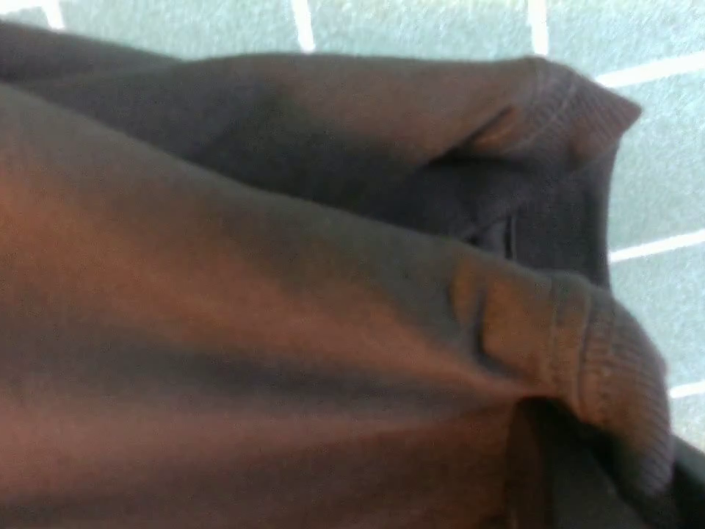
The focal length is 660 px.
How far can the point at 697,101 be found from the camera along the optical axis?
0.140 m

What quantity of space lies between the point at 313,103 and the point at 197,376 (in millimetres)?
56

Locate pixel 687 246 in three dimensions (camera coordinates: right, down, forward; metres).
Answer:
(0.073, -0.004, 0.149)

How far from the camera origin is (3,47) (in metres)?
0.121

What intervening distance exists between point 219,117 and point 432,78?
0.133ft

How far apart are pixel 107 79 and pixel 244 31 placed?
2.7 cm

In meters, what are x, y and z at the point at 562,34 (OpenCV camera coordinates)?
(0.041, -0.045, 0.133)

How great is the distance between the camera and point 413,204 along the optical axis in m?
0.129

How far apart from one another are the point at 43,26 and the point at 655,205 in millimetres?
128

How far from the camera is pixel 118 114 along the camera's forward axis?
123mm

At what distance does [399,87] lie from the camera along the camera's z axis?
12.6 cm

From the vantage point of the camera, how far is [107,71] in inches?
4.87

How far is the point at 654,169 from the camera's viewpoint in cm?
14.3

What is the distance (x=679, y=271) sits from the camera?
0.151m

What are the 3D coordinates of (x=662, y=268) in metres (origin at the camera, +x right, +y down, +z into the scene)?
(0.068, 0.001, 0.150)

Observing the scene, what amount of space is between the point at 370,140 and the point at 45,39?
0.206ft

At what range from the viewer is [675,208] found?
5.77 inches

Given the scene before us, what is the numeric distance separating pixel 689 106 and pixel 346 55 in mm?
71
